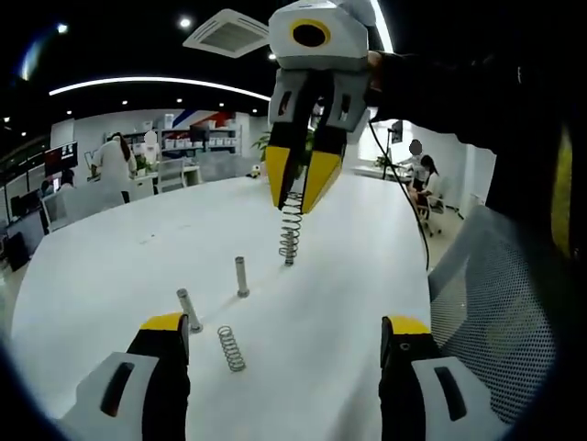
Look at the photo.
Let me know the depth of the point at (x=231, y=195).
I'd estimate 83.8 centimetres.
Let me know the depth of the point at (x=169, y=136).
I'd estimate 406.0 centimetres.
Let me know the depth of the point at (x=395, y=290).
I'd estimate 25.8 centimetres.
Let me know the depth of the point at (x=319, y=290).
I'd estimate 26.6 centimetres.
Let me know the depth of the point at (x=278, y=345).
I'd estimate 17.7 centimetres.
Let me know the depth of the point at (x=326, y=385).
I'd estimate 13.2 centimetres.
